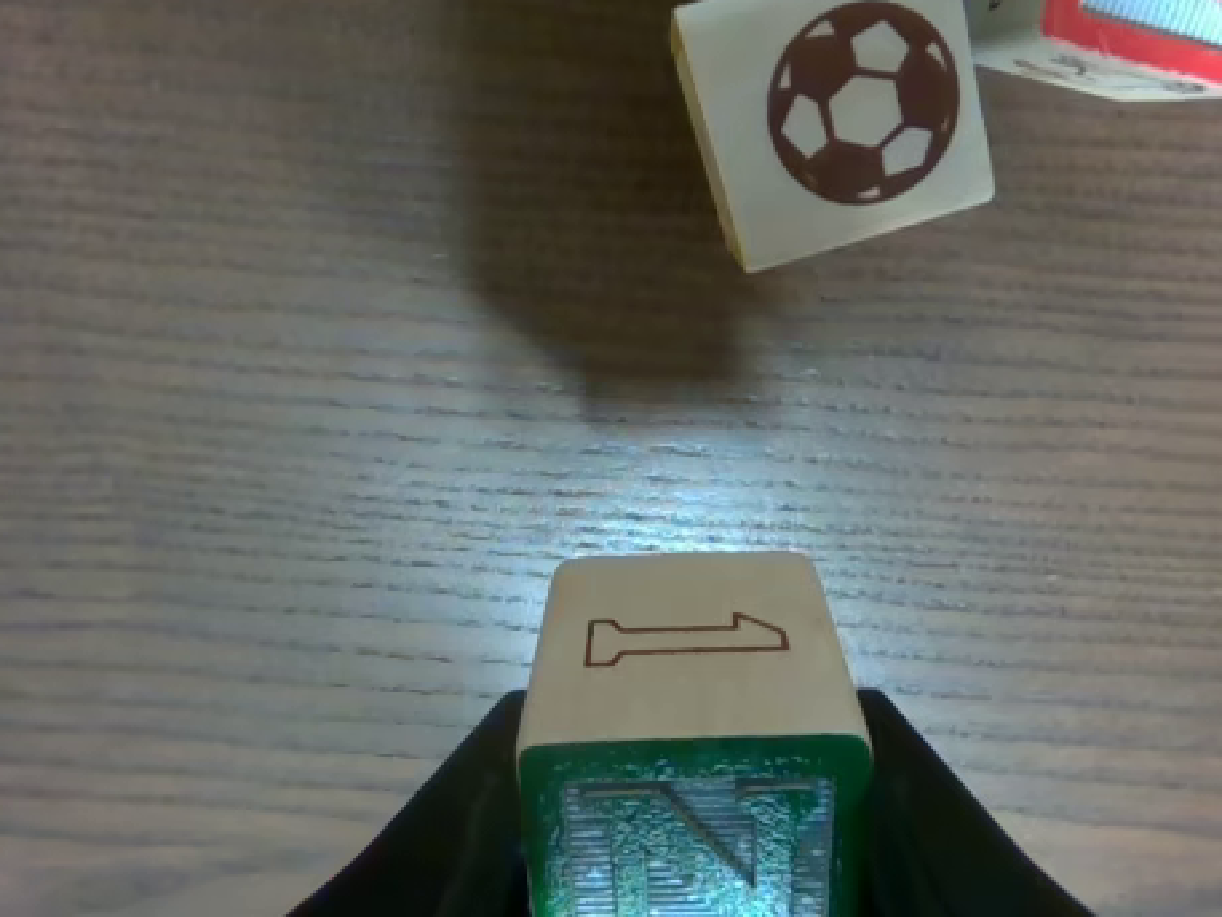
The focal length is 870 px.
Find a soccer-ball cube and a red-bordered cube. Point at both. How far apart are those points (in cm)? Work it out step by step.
Soccer-ball cube: pixel (832, 118), depth ≈ 9.6 cm
Red-bordered cube: pixel (1169, 17), depth ≈ 9.4 cm
Offset in the image plane ≈ 3.8 cm
Depth offset = 9.6 − 9.4 = 0.2 cm
Straight-line distance = √(offset in the image plane² + depth offset²) = √(3.8² + 0.2²) = 3.8 cm
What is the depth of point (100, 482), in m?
0.139
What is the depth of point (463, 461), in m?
0.140
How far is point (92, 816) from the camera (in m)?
0.161
